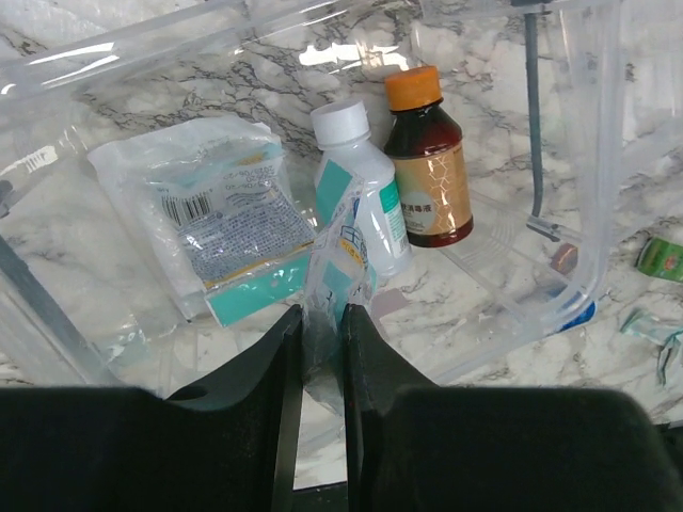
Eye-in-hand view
Looking at this photo, is the spot at pixel column 86, row 307 or the sachet at column 339, row 251 farther from where the picture was taken?
(A) the sachet at column 339, row 251
(B) the spot at pixel column 86, row 307
B
Looking at this photo, is the spot at pixel column 100, row 334 or the spot at pixel column 629, row 367 farther from where the picture was taken?
(A) the spot at pixel column 100, row 334
(B) the spot at pixel column 629, row 367
B
Looking at this photo, is the spot at pixel column 254, row 227 or the spot at pixel column 342, row 246 farther from where the picture was taken?
(A) the spot at pixel column 342, row 246
(B) the spot at pixel column 254, row 227
B
The spot at pixel column 372, row 121 and the sachet at column 339, row 251: distance?
(A) 137 mm
(B) 73 mm
A
What depth does the camera see the spot at pixel column 419, row 137 at?
(A) 224 mm
(B) 485 mm
A
Estimate the camera's range to the spot at pixel column 372, row 121.
(A) 379 mm
(B) 253 mm
(C) 569 mm
B
